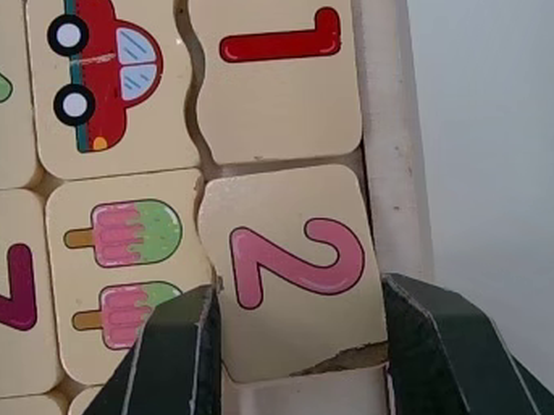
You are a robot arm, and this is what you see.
**So is the point at (58, 231) further from the camera than 5.4 centimetres, would you say?**
yes

**Judging from the image, how far is the point at (58, 231) from the point at (283, 50)? (in cm)**
5.1 centimetres

**Could you estimate how far the point at (283, 50) is from the camera? (in cm)**
It's 11.4 centimetres away.

**Determine the distance from the point at (252, 226) to the point at (330, 396). (in cm)**
Straight line: 3.4 centimetres.

